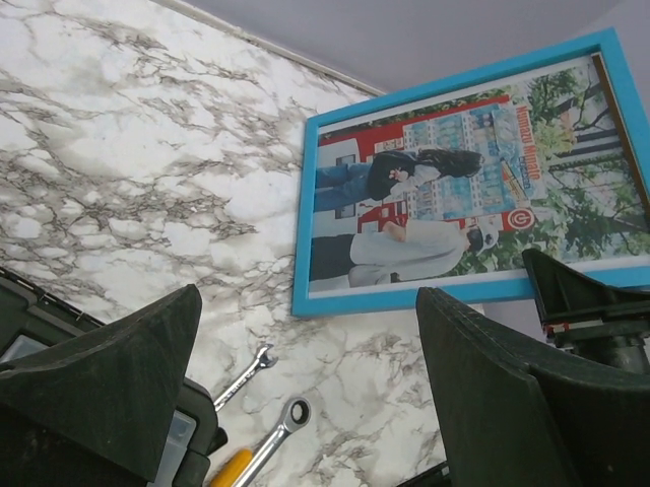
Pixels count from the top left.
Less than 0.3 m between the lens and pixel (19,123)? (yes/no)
No

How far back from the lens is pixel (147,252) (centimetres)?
Estimated at 44.4 cm.

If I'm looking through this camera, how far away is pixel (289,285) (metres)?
It's 0.557 m away.

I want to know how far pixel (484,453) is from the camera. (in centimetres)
It's roughly 8.9 cm from the lens.

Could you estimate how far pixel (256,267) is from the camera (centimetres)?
Its depth is about 52.9 cm.

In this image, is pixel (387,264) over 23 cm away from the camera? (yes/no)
Yes

